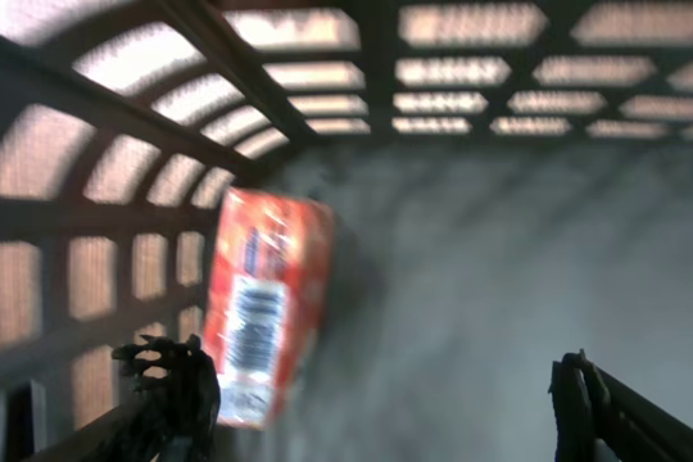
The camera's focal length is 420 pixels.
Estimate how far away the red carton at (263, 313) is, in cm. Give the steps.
Physical span ≈ 7.4 cm
Opposite edges: (248, 426), (280, 198)
Span in the image = √((280 − 248)² + (426 − 198)²) = 230 px
Distance from the camera = focal length × physical span ÷ span in the image = 420 × 7.4 ÷ 230 = 13.5 cm
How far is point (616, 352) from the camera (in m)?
0.185
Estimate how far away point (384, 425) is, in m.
0.184
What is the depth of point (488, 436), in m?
0.189
